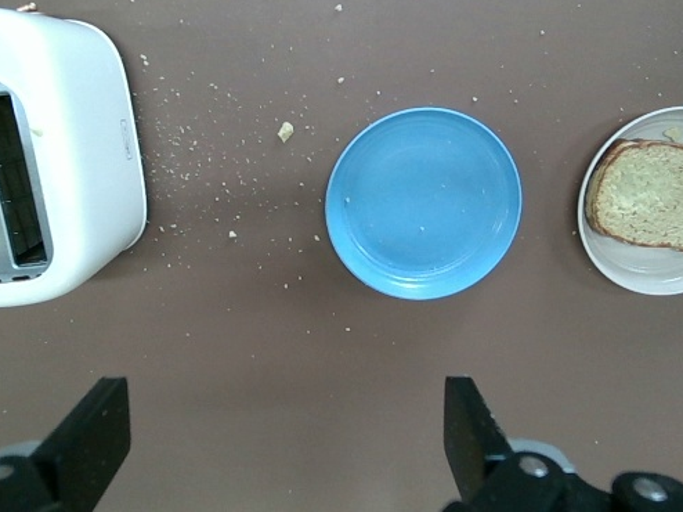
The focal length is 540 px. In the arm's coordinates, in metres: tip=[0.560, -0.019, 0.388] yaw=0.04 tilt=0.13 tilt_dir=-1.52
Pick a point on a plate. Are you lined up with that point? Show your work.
Plate: at (423, 190)
Spot straight below the gripper: (311, 161)
Error right in the image ≈ 0.114 m
Error up in the image ≈ -0.030 m
Image right, in the arm's axes = (cos(yaw), sin(yaw)) = (cos(0.04), sin(0.04)) = (0.999, 0.040)
Image up, in the arm's axes = (-sin(yaw), cos(yaw)) = (-0.040, 0.999)
Move = error right × image right + error up × image up = 0.114 × (0.999, 0.040) + (-0.030) × (-0.040, 0.999) = (0.115, -0.025) m
Target = tip + move = (0.560, -0.019) + (0.115, -0.025) = (0.675, -0.044) m
Distance to move = √(0.115² + (-0.025)²) = 0.118 m
Lined up (within 0.02 m)? 0.118 ≥ 0.02, so no
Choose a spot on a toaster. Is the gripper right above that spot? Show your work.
Toaster: at (33, 83)
Spot straight below the gripper: (311, 161)
Error right in the image ≈ -0.190 m
Error up in the image ≈ 0.089 m
Image right, in the arm's axes = (cos(yaw), sin(yaw)) = (cos(0.04), sin(0.04)) = (0.999, 0.040)
Image up, in the arm's axes = (-sin(yaw), cos(yaw)) = (-0.040, 0.999)
Move = error right × image right + error up × image up = -0.190 × (0.999, 0.040) + 0.089 × (-0.040, 0.999) = (-0.193, 0.081) m
Target = tip + move = (0.560, -0.019) + (-0.193, 0.081) = (0.367, 0.062) m
Distance to move = √((-0.193)² + 0.081²) = 0.209 m
Lined up (within 0.02 m)? 0.209 ≥ 0.02, so no
